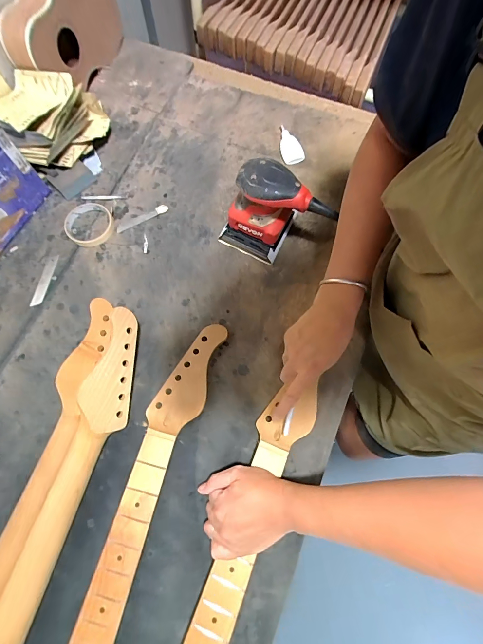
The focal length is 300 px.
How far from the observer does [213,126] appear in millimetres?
617

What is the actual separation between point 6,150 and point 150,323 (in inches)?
13.18

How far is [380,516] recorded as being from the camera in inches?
11.18

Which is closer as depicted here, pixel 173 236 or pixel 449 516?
pixel 449 516

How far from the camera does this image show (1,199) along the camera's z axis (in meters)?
0.481

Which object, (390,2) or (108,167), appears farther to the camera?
(390,2)

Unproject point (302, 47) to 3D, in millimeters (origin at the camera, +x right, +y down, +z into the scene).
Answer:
(156, -705, 768)

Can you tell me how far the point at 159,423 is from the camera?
0.433 meters

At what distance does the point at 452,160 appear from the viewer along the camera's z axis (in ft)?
0.683

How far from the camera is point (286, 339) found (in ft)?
1.351

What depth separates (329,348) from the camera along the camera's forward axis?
1.242ft

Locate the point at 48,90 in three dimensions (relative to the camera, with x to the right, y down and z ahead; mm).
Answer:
(-328, -394, 509)

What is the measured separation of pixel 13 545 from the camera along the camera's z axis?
38.0cm

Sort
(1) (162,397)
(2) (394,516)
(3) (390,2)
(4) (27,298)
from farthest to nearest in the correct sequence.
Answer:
(3) (390,2) > (4) (27,298) > (1) (162,397) > (2) (394,516)

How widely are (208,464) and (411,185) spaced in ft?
1.373

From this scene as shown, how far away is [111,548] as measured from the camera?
1.244 feet

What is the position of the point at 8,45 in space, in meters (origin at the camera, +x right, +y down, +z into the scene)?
(-0.374, -0.444, 0.479)

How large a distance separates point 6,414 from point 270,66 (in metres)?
0.970

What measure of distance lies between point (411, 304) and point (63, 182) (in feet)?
2.020

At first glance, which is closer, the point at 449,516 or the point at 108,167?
the point at 449,516

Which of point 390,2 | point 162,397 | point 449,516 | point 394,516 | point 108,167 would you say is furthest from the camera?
point 390,2

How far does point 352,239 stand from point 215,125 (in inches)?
17.15

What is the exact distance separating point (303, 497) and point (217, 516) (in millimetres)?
107
